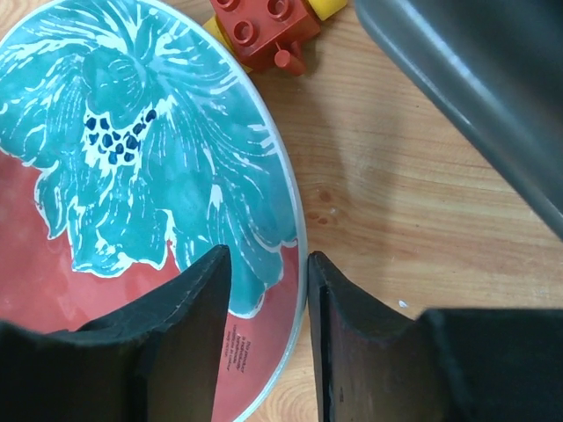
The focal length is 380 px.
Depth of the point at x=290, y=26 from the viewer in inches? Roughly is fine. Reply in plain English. Estimated at 6 inches.
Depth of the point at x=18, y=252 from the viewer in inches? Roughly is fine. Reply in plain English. Estimated at 9 inches.
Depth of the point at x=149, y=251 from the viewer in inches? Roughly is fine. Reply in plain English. Estimated at 7 inches.
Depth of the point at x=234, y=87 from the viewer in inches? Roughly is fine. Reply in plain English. Estimated at 6 inches.
